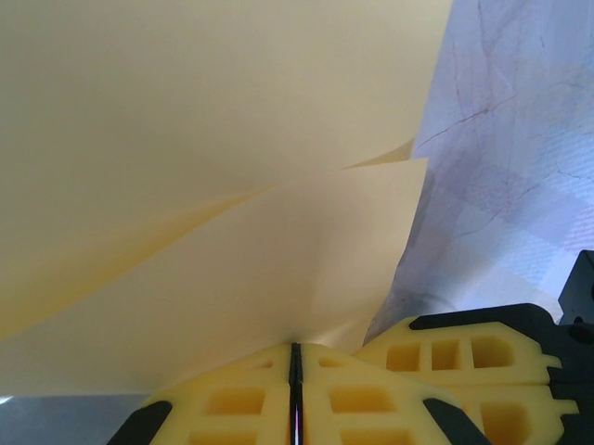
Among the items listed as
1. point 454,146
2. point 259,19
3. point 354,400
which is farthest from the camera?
point 454,146

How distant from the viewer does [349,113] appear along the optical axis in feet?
0.213

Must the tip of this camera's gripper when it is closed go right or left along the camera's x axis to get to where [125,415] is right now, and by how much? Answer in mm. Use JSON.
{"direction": "left", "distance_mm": 33}

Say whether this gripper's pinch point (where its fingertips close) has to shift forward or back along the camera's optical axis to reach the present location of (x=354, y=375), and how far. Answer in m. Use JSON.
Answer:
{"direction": "back", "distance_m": 0.022}

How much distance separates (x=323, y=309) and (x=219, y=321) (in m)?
0.030

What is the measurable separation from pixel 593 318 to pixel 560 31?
0.269 feet

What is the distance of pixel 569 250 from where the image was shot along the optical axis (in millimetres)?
256

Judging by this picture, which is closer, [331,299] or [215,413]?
[215,413]

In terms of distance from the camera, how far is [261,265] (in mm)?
69

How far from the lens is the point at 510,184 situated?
129 mm

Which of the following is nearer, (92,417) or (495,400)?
(92,417)

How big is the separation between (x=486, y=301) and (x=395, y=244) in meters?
0.126

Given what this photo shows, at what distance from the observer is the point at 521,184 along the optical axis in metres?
0.136

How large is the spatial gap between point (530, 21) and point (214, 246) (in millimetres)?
91

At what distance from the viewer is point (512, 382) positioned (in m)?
0.089

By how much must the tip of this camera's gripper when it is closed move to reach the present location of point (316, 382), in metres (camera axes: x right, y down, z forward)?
(0.004, -0.005, -0.025)

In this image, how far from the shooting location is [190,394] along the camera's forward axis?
6.4 cm

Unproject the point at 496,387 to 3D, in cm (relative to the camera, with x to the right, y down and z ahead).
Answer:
(5.1, 4.1, 9.0)

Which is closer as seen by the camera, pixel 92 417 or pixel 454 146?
pixel 92 417

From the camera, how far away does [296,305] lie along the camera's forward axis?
0.082m

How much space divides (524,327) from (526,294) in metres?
0.168

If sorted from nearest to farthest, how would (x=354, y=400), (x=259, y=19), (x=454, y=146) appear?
(x=259, y=19) → (x=354, y=400) → (x=454, y=146)

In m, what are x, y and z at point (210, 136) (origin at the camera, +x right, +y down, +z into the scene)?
(-0.012, -0.012, 0.051)

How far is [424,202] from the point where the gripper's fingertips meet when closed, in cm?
5.4

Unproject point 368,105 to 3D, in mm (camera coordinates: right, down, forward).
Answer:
(14, -22, 67)

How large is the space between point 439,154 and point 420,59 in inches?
1.12

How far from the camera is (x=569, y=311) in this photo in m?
0.119
